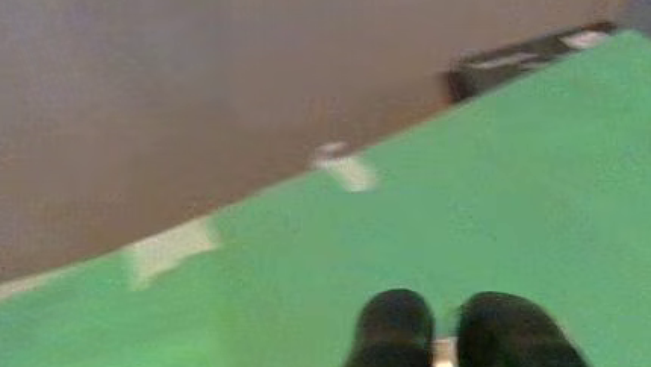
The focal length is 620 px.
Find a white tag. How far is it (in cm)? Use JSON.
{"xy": [155, 255], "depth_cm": 32.9}
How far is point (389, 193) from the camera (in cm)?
34.5
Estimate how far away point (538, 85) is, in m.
0.398
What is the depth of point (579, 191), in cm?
33.3
